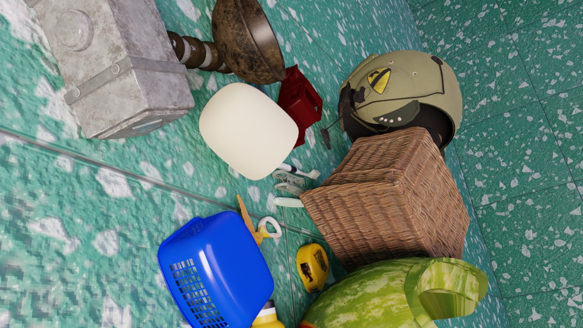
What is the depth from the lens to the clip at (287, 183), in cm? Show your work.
Edges: (271, 174), (304, 185)
Real span parallel to the image plane ~ 5.2 cm
Span in the image = sqrt((304 - 271)**2 + (185 - 174)**2) = 35 px
Focal length ~ 420 px
Distance from the camera = focal length * real span / span in the image = 420 * 5.2 / 35 = 62.4 cm
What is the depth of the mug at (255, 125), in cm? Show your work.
Edges: (210, 98), (281, 163)
Real span parallel to the image plane ~ 12.1 cm
Span in the image = sqrt((281 - 210)**2 + (163 - 98)**2) = 96 px
Distance from the camera = focal length * real span / span in the image = 420 * 12.1 / 96 = 52.9 cm
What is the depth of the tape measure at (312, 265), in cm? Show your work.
Edges: (308, 244), (319, 291)
Real span parallel to the image plane ~ 7.3 cm
Span in the image = sqrt((319 - 308)**2 + (291 - 244)**2) = 48 px
Distance from the camera = focal length * real span / span in the image = 420 * 7.3 / 48 = 63.9 cm
